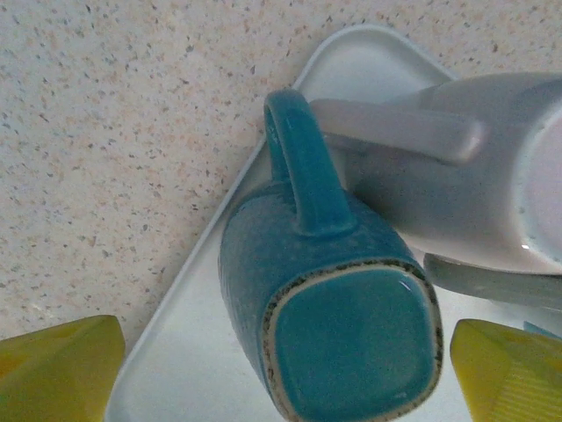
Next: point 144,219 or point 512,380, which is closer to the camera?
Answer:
Point 512,380.
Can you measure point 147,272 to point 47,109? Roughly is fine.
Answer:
Approximately 10 centimeters.
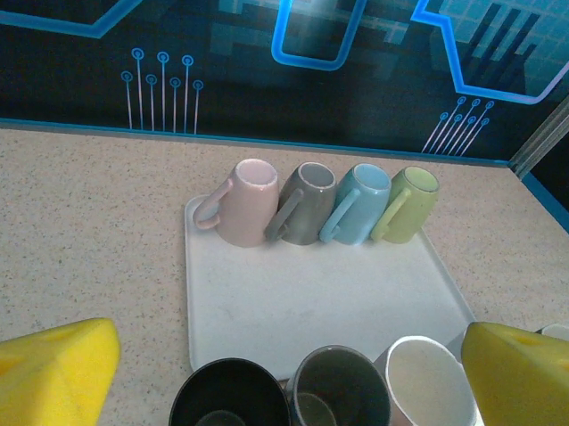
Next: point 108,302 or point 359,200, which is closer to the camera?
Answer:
Point 108,302.
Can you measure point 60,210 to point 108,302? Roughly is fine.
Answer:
Approximately 16 centimeters.
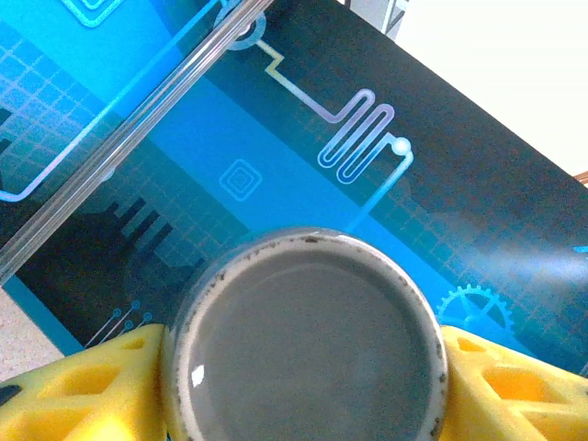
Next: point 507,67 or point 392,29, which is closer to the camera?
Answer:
Point 507,67.
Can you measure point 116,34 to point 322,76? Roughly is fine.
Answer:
Approximately 41 centimeters.
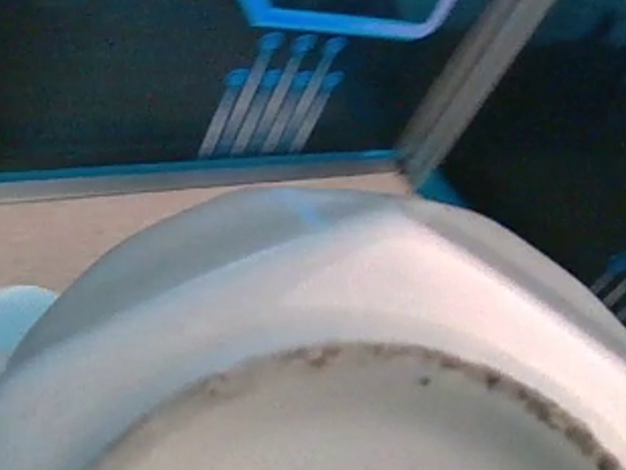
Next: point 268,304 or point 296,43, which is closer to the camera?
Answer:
Point 268,304.
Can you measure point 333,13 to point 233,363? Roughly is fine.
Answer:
Approximately 68 centimeters.
